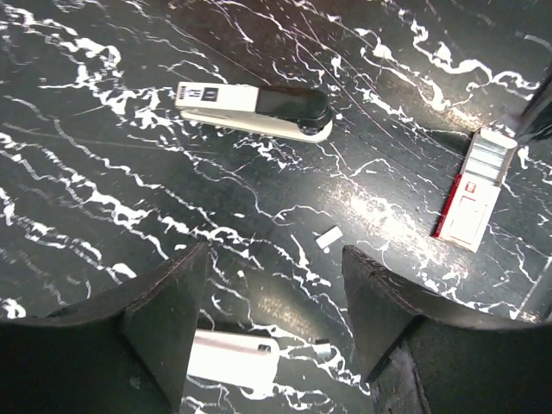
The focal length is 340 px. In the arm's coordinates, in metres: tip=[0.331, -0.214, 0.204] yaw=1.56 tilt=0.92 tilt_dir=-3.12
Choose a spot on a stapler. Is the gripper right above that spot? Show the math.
Stapler: pixel (254, 110)
Where the gripper would land: (281, 239)
Gap right in the picture ≈ -0.024 m
Gap up in the picture ≈ 0.115 m
Picture right, in the arm's axes = (cos(yaw), sin(yaw)) = (cos(1.56), sin(1.56)) = (0.011, 1.000)
Picture up, in the arm's axes = (-sin(yaw), cos(yaw)) = (-1.000, 0.011)
Move = gap right × picture right + gap up × picture up = -0.024 × (0.011, 1.000) + 0.115 × (-1.000, 0.011) = (-0.115, -0.023) m
Goal = tip + move = (0.331, -0.214) + (-0.115, -0.023) = (0.216, -0.237) m
Length of the move = √((-0.115)² + (-0.023)²) = 0.117 m
Lined up (within 0.02 m)? 0.117 ≥ 0.02, so no
